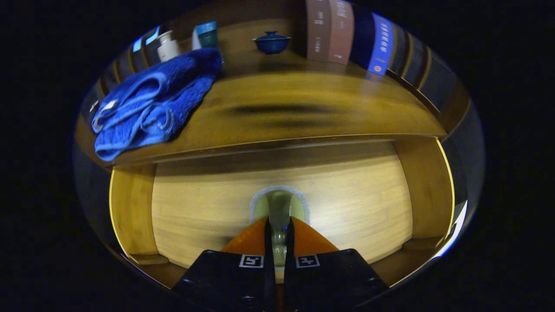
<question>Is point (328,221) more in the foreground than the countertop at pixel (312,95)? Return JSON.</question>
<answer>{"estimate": false}</answer>
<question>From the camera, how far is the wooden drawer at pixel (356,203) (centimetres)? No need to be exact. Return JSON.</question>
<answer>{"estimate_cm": 18}</answer>
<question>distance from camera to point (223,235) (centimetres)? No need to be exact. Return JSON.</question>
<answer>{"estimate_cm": 16}</answer>
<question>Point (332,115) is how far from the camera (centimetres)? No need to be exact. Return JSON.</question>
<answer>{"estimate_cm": 11}</answer>
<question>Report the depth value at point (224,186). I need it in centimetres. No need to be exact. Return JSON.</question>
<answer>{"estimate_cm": 20}</answer>
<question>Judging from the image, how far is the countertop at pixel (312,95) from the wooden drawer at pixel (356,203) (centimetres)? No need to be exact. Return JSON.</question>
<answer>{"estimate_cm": 18}</answer>
